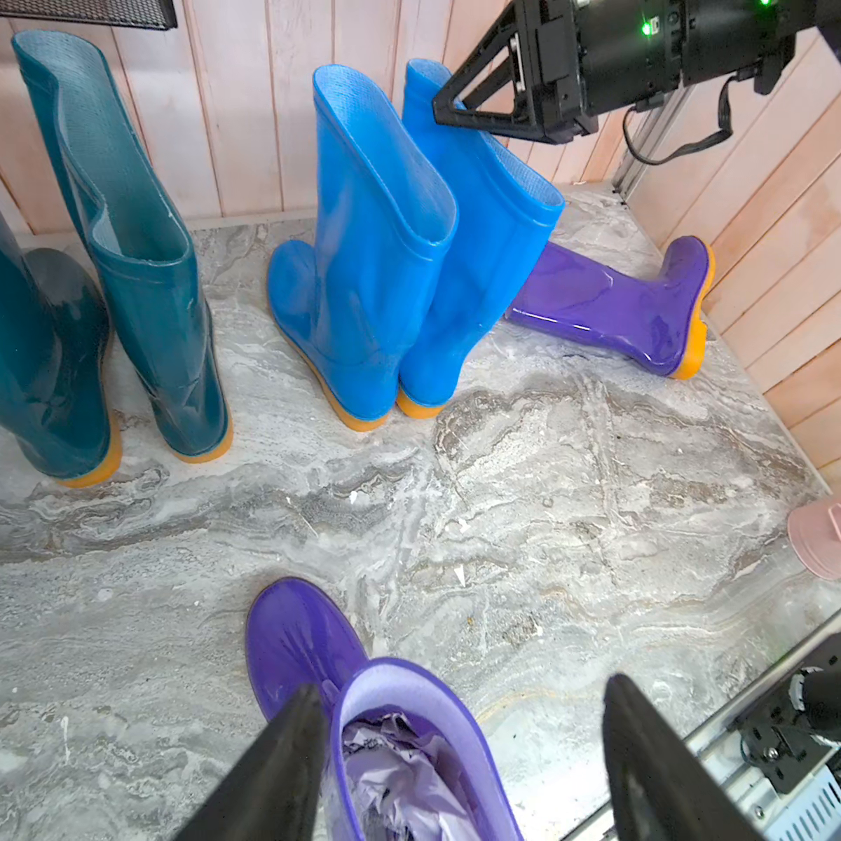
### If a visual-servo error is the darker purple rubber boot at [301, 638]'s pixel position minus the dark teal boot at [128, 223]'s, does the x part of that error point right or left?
Right.

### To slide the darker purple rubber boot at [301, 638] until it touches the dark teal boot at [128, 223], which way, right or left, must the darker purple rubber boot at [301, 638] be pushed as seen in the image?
Left.

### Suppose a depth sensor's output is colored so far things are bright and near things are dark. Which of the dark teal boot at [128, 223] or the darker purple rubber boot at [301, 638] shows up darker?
The dark teal boot.

